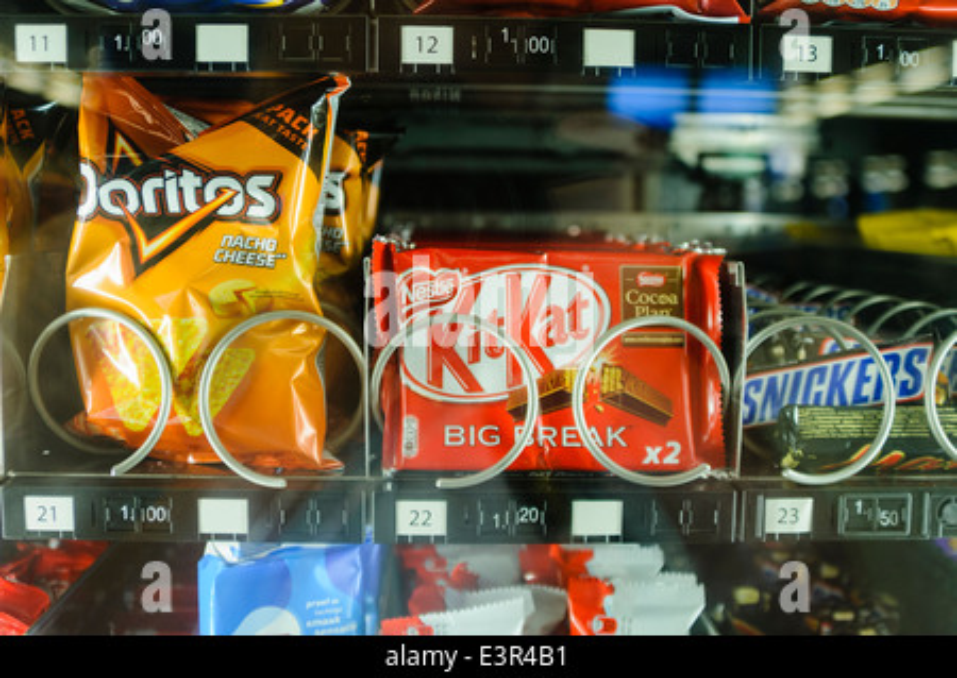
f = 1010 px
Depth to the red packaged item at [547, 353], please. Give it in cm.
=> 43.6 cm
What depth does the camera see the orange doritos bag at [203, 270] at? Give it in cm.
=> 43.0 cm
need distance the red packaged item at [547, 353] to the orange doritos bag at [203, 270]
Give it in cm.
=> 15.1 cm
